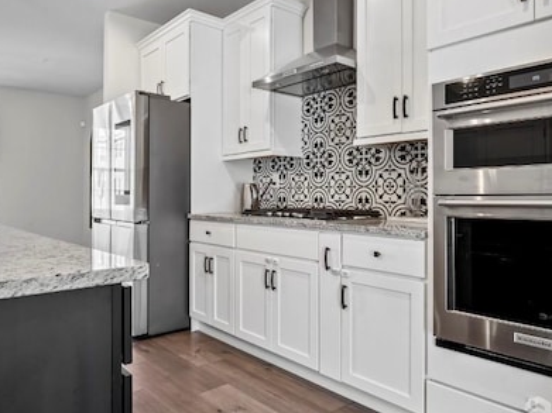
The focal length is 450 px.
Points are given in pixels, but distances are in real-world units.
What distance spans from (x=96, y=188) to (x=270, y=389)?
2393 millimetres

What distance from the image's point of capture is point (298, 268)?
2.53 metres

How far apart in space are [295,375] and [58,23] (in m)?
3.85

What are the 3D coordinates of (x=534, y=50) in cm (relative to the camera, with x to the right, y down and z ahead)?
(94, -57, 164)

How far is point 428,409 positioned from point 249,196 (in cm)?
216

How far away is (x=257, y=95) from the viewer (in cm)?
331

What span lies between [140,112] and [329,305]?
2028 millimetres

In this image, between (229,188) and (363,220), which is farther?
(229,188)

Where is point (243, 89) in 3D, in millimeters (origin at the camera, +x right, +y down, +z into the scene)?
(-254, -911, 3442)

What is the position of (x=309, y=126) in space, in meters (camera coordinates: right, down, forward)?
(0.25, -0.60, 3.34)

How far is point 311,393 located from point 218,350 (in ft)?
2.92

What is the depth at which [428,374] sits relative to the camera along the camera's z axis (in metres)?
1.94

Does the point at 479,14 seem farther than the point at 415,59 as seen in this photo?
No

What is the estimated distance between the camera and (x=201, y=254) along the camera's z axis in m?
3.34

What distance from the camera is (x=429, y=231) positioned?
193 centimetres

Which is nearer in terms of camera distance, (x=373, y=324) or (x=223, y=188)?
(x=373, y=324)

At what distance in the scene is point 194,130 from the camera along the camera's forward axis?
3.48 meters

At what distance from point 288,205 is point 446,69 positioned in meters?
1.84

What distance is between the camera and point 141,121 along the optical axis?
3314 mm

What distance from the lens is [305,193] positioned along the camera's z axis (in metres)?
3.38

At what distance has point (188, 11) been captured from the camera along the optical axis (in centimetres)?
340

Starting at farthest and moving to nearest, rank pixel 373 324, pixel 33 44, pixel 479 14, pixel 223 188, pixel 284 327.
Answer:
pixel 33 44
pixel 223 188
pixel 284 327
pixel 373 324
pixel 479 14

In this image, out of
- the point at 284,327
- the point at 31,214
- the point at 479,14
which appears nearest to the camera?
the point at 479,14
